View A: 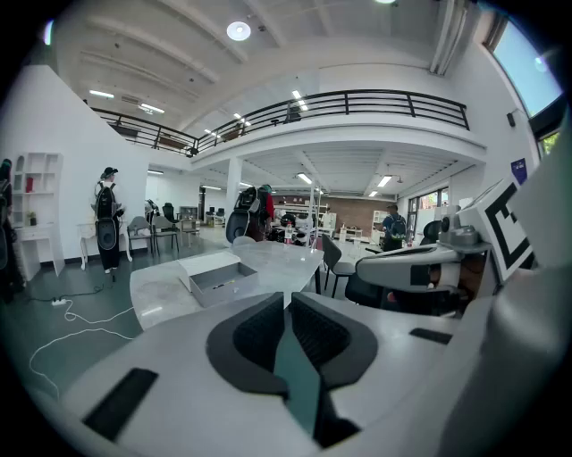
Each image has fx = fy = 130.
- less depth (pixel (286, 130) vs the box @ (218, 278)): the box @ (218, 278)
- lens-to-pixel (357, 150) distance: 2.62 meters
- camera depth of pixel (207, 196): 5.02 meters
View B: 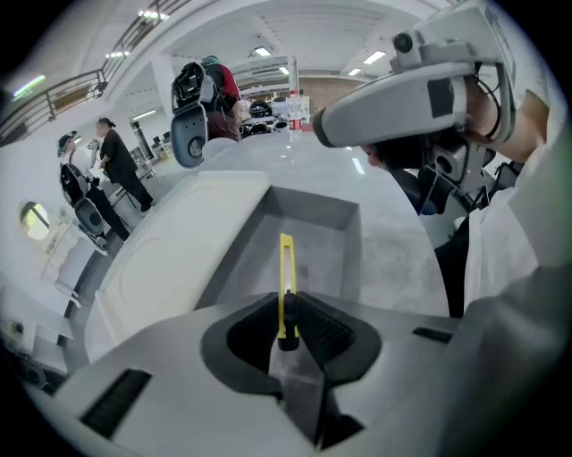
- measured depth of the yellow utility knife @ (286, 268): 0.13 meters
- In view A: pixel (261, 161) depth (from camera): 3.89 meters
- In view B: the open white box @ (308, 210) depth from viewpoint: 0.19 meters
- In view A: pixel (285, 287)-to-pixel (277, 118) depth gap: 2.23 meters
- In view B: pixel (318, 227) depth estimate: 0.21 meters
